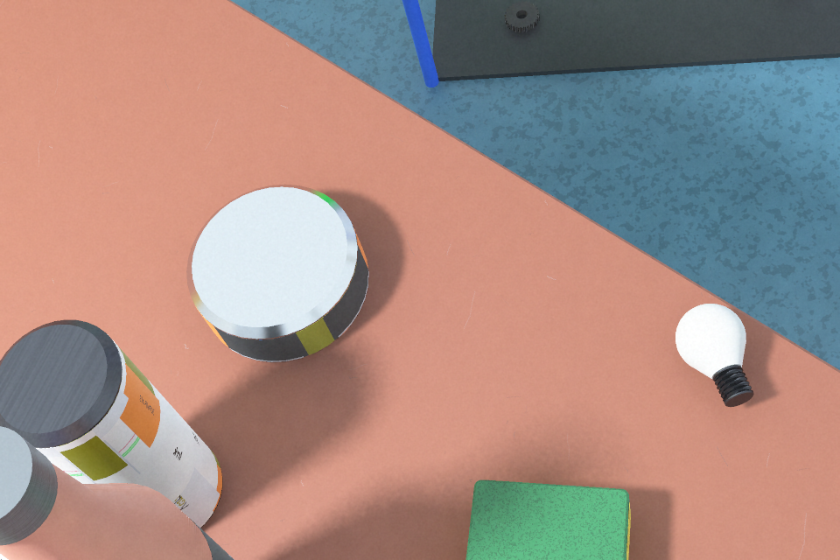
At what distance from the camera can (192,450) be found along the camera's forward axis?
0.551m

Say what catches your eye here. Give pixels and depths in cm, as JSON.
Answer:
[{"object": "can", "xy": [278, 273], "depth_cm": 60.1}]

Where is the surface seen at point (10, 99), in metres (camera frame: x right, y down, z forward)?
(-0.236, -0.104, 0.730)

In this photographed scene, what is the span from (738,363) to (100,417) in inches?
10.75

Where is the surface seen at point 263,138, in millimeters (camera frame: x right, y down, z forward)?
(-84, -76, 685)

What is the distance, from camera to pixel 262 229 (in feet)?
2.017

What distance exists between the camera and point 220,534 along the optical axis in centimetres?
58.2

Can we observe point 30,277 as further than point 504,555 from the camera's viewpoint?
Yes

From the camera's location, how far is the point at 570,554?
520mm

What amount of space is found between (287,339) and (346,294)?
3.5cm

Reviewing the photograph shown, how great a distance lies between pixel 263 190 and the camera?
2.052 feet

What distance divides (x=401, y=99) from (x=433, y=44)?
0.269ft

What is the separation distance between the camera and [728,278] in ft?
4.315

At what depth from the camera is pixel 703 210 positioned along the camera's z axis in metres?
1.358

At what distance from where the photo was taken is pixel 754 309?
1.294 m

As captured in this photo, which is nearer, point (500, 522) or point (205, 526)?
point (500, 522)

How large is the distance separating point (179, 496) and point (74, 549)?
16.6cm

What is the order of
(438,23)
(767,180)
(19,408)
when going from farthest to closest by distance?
(438,23), (767,180), (19,408)
